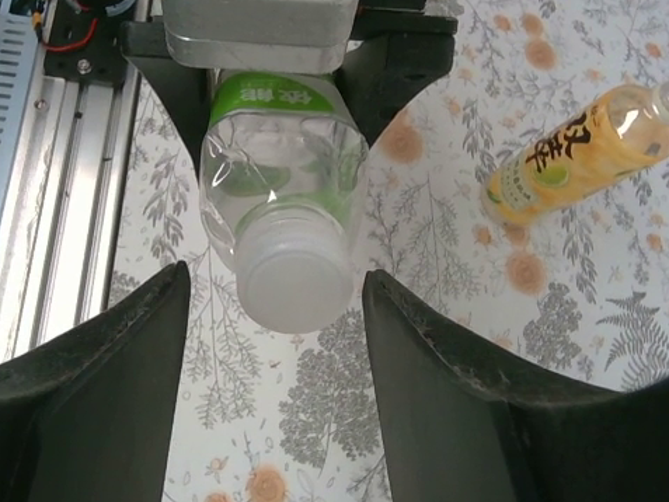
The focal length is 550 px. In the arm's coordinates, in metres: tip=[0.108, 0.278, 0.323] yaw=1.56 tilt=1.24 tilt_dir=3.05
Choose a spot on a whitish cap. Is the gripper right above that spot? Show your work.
Whitish cap: at (300, 282)
Where the gripper would land: (275, 280)
Gap right in the image ≈ 0.007 m
Gap up in the image ≈ -0.001 m
Image right, in the arm's axes = (cos(yaw), sin(yaw)) = (cos(1.56), sin(1.56)) = (0.011, 1.000)
Image up, in the arm's axes = (-sin(yaw), cos(yaw)) = (-1.000, 0.011)
Move = gap right × image right + gap up × image up = 0.007 × (0.011, 1.000) + (-0.001) × (-1.000, 0.011) = (0.001, 0.007) m
Target = tip + move = (0.108, 0.278) + (0.001, 0.007) = (0.109, 0.285) m
Distance to move = √(0.001² + 0.007²) = 0.007 m
Lined up (within 0.02 m)? 0.007 < 0.02, so yes
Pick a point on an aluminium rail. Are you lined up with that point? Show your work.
Aluminium rail: at (69, 184)
Where the gripper would land: (275, 280)
Gap right in the image ≈ -0.112 m
Gap up in the image ≈ 0.149 m
Image right, in the arm's axes = (cos(yaw), sin(yaw)) = (cos(1.56), sin(1.56)) = (0.011, 1.000)
Image up, in the arm's axes = (-sin(yaw), cos(yaw)) = (-1.000, 0.011)
Move = gap right × image right + gap up × image up = -0.112 × (0.011, 1.000) + 0.149 × (-1.000, 0.011) = (-0.150, -0.110) m
Target = tip + move = (0.108, 0.278) + (-0.150, -0.110) = (-0.042, 0.168) m
Distance to move = √((-0.150)² + (-0.110)²) = 0.186 m
Lined up (within 0.02 m)? 0.186 ≥ 0.02, so no
